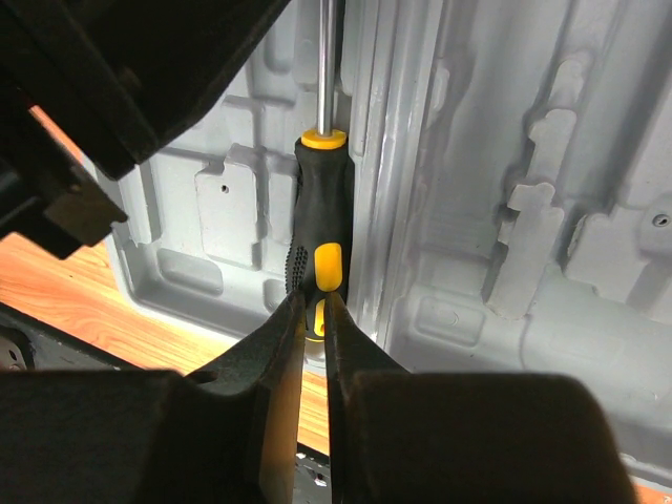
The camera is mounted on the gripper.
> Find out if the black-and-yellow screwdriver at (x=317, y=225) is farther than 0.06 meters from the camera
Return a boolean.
True
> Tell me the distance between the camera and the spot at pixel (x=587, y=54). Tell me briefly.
About 0.106 meters from the camera.
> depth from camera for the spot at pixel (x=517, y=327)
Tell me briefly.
Somewhere near 0.148 meters.
